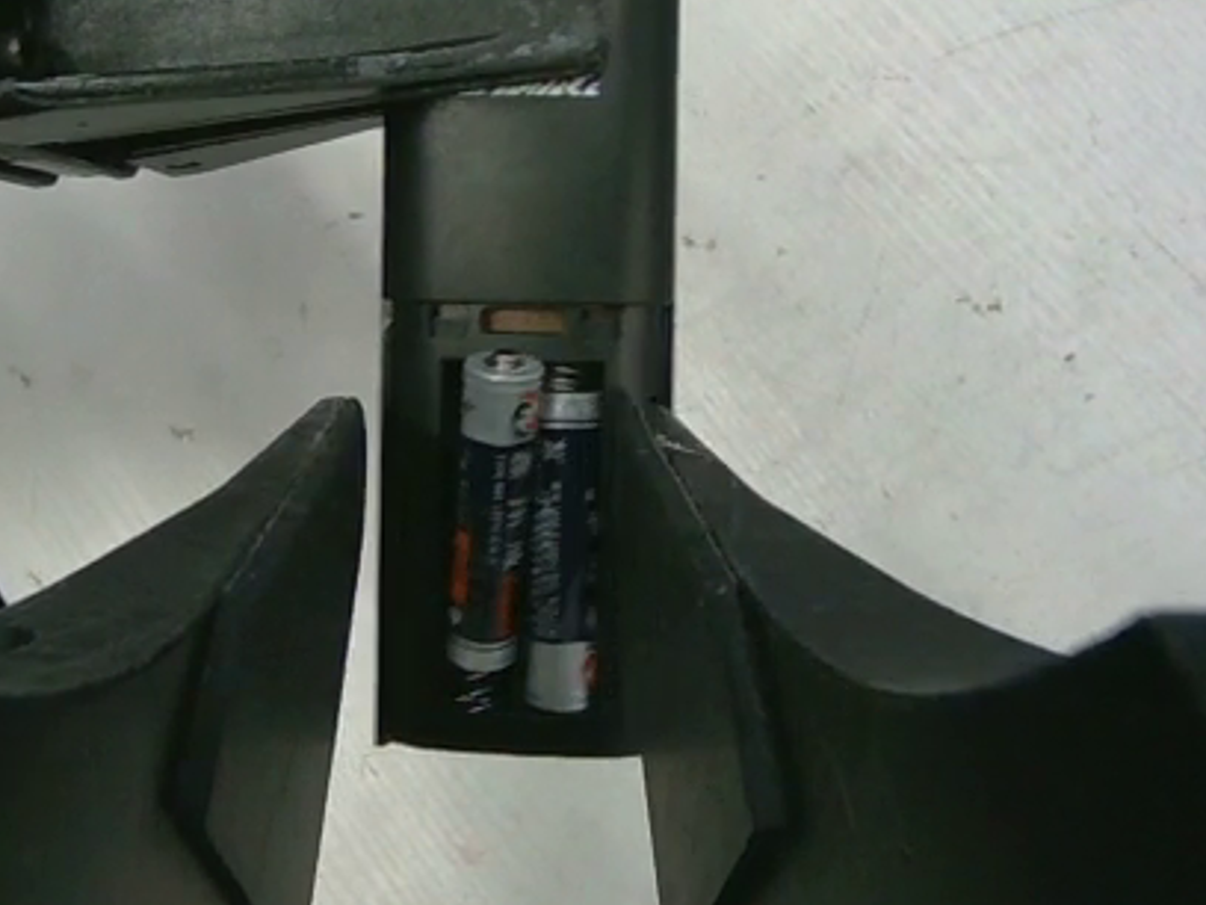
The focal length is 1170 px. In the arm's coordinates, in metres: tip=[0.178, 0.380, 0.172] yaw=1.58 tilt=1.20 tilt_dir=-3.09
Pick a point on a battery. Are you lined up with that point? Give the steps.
Battery: pixel (498, 377)
Going straight down, the gripper lands at: (485, 429)
Gap right in the image ~ 0.002 m
Gap up in the image ~ 0.006 m
Image right, in the arm's axes = (cos(yaw), sin(yaw)) = (cos(1.58), sin(1.58)) = (-0.009, 1.000)
Image up, in the arm's axes = (-sin(yaw), cos(yaw)) = (-1.000, -0.009)
Move = gap right * image right + gap up * image up = 0.002 * (-0.009, 1.000) + 0.006 * (-1.000, -0.009) = (-0.006, 0.002) m
Goal = tip + move = (0.178, 0.380) + (-0.006, 0.002) = (0.172, 0.382) m
Length of the move = sqrt((-0.006)**2 + 0.002**2) = 0.006 m
Lined up (within 0.02 m)? 0.006 < 0.02, so yes
